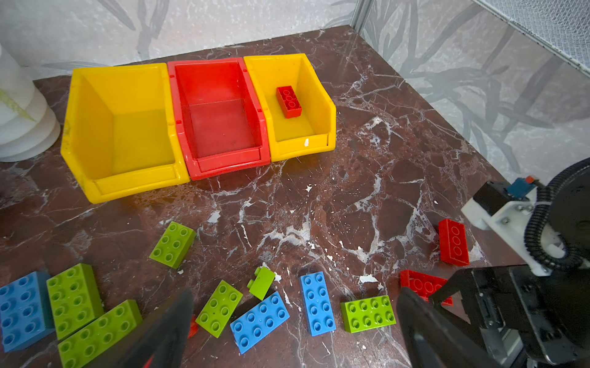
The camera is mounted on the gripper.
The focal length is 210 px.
(1) Is your hand currently to the left of the blue brick near (265,317)? True or false?
Solution: false
(2) If we moved the lime green lego near (74,298) instead of the camera, which way sideways would it need to go to be horizontally centred in the photo?
Solution: right
(3) Looking at this image, is the yellow bin near (121,154) placed to the right or the left of the blue brick near (265,317)?
Solution: left
